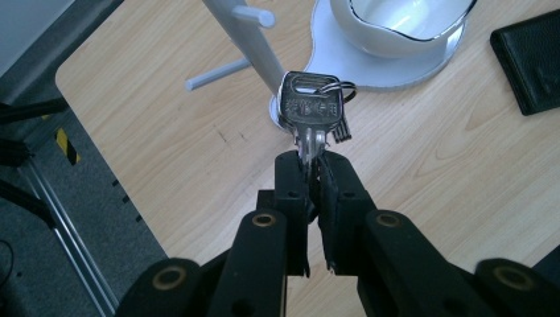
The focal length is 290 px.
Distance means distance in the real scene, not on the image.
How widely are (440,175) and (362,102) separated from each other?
11.3 centimetres

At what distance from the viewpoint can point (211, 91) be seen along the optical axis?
37.4 cm

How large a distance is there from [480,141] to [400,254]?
294 mm

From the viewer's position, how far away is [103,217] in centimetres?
111.2

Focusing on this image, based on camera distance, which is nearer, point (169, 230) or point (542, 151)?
point (542, 151)

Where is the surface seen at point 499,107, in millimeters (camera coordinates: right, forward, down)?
(226, 293, -53)

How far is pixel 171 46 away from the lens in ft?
1.31

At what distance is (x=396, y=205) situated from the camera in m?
0.30

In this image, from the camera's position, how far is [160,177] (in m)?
0.37

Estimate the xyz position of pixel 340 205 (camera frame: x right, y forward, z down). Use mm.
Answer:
(16, 78, 13)

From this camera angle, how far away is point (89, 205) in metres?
1.14

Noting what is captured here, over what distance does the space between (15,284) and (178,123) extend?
1352mm

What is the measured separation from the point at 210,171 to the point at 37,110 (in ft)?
3.87

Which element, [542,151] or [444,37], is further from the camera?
[542,151]

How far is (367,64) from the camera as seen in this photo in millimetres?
318

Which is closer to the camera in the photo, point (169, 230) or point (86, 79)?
point (169, 230)

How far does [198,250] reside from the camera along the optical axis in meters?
0.34
